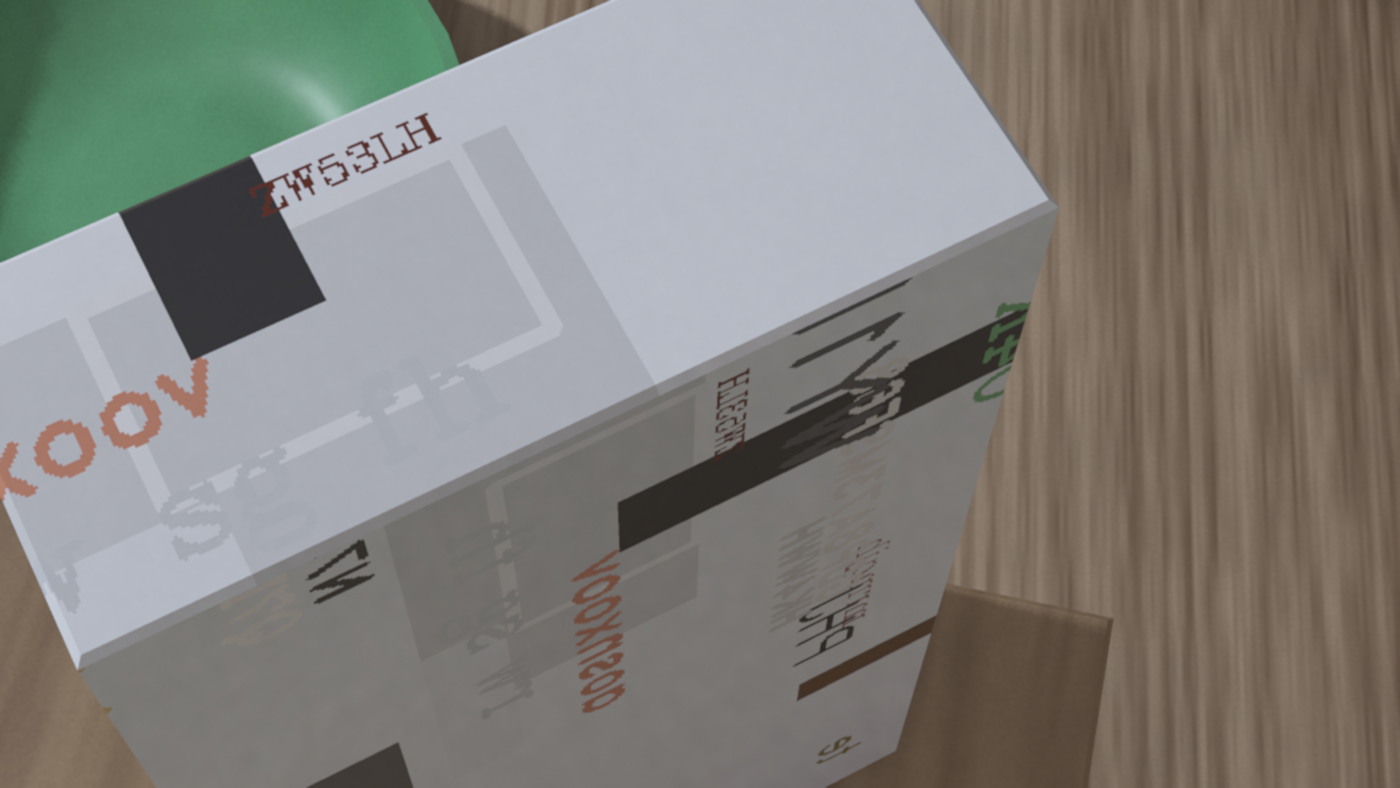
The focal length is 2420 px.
Q: Is the distance from the camera to point [983, 698] greater than the distance to point [962, 575]?
A) No
B) Yes
A: A) No
Q: How far is point [495, 621] from me, looking through this camera?
A) 3 cm
B) 24 cm
C) 6 cm
D) 12 cm
A: B) 24 cm
Q: What distance separates point [172, 542] from the camera?
A) 11 cm
B) 21 cm
C) 6 cm
A: B) 21 cm
Q: From the camera, how far is point [167, 239]?
A) 12 cm
B) 22 cm
A: B) 22 cm
Q: Report the depth value at point [194, 595].
A) 20 cm
B) 11 cm
C) 3 cm
D) 6 cm
A: A) 20 cm
Q: what depth is point [837, 564] at
A) 14 cm
B) 7 cm
C) 28 cm
D) 57 cm
A: C) 28 cm
